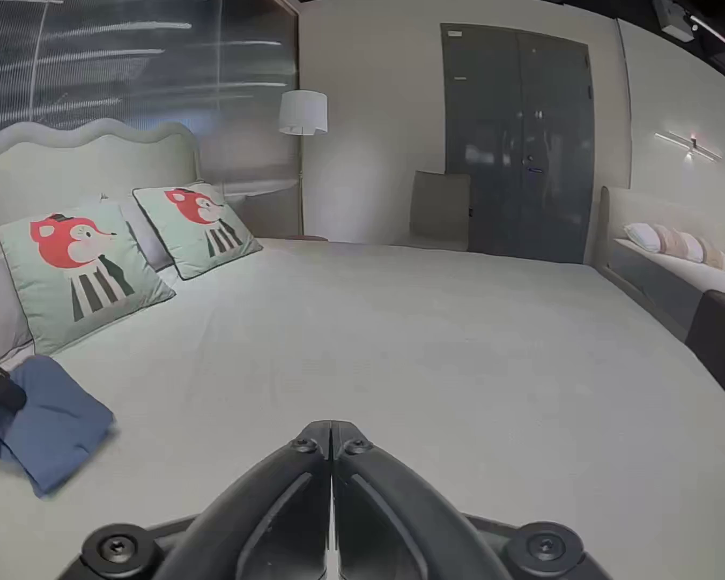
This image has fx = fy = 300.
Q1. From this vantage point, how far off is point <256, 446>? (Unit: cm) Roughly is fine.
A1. 32 centimeters.

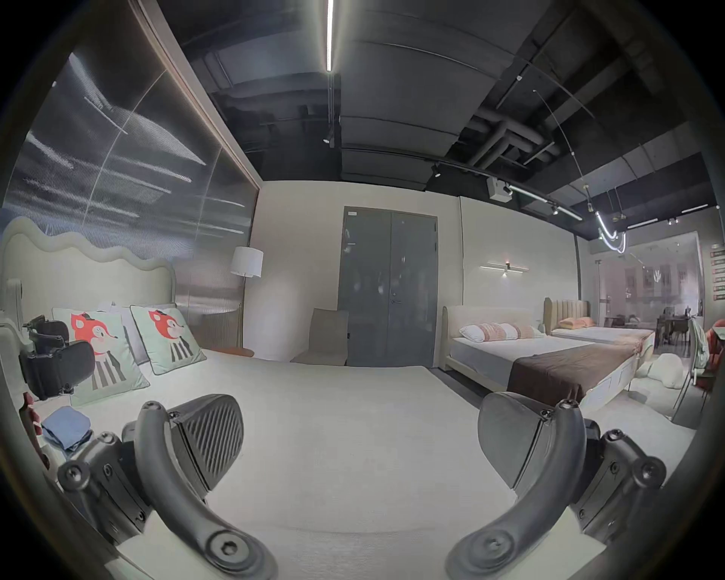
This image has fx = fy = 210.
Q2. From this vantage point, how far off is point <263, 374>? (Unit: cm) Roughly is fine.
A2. 102 centimeters.

